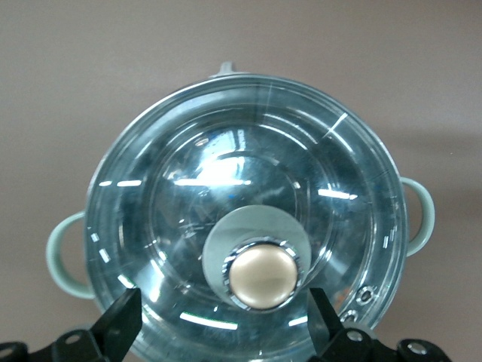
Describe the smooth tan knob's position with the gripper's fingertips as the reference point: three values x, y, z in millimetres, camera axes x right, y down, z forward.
(21, -15, -6)
